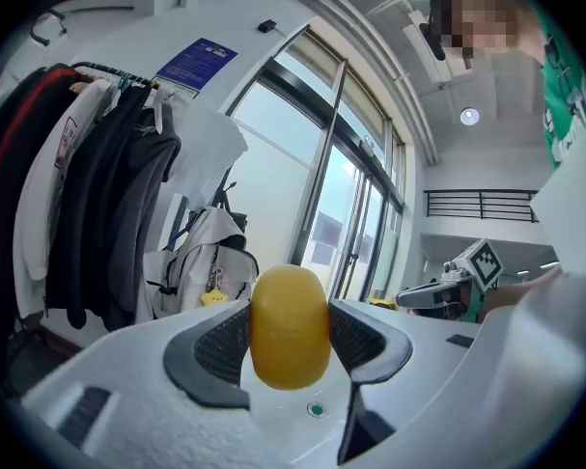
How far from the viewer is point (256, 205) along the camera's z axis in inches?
43.81

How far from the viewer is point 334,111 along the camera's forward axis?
4.472 ft

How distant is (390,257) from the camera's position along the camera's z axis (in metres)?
2.713

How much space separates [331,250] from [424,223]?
3.507 m

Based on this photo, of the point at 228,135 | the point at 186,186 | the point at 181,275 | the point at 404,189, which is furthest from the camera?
the point at 404,189

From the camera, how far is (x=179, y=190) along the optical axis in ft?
1.261

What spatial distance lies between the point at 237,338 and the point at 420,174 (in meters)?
4.959

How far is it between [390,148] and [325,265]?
2.820m

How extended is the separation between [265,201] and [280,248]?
0.425 metres

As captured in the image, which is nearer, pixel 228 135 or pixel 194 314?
pixel 194 314

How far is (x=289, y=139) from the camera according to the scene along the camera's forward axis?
1232 millimetres

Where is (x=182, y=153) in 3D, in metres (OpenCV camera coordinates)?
(-0.390, -0.284, 0.399)

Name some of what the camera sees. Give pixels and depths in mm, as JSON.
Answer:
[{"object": "soap", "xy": [289, 325], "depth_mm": 85}]

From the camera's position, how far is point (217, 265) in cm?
45.5

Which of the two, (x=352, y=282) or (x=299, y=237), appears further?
(x=352, y=282)

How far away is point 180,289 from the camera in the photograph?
325 mm

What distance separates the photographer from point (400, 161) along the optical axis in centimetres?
306.9

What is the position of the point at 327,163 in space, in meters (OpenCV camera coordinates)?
(0.376, -0.761, 1.444)
